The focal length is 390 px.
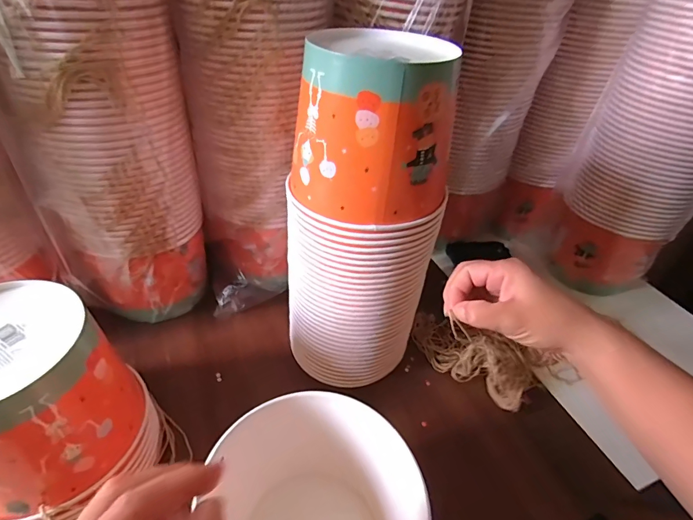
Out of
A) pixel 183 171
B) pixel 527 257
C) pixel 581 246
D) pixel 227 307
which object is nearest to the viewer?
pixel 183 171

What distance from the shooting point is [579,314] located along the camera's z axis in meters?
0.305

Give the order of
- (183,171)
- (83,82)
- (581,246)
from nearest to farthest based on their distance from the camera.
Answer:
(83,82), (183,171), (581,246)

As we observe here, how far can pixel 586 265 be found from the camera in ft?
2.161

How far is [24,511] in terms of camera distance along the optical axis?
0.319 meters

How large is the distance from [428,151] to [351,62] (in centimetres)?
9.6

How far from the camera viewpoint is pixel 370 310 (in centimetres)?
44.9

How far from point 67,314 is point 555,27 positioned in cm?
63.4

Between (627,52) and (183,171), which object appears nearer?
(183,171)

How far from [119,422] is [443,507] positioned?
33.4 cm

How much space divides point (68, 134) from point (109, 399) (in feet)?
0.846

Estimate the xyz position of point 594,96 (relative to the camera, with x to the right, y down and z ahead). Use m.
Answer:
(0.369, -0.244, 0.587)

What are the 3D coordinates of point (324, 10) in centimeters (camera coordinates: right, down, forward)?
(-2.3, -26.1, 41.2)

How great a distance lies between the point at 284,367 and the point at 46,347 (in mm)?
274

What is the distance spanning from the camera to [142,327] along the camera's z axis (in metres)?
0.554

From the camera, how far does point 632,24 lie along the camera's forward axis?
520mm

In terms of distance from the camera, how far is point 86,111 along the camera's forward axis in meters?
0.371

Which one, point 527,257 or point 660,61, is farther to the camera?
point 527,257

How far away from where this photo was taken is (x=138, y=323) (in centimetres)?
55.9

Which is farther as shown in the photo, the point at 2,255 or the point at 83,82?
the point at 2,255

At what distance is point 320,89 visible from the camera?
0.311m

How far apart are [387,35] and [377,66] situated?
0.389ft

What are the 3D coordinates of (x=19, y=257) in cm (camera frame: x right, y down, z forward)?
(-35.6, -0.3, 42.8)
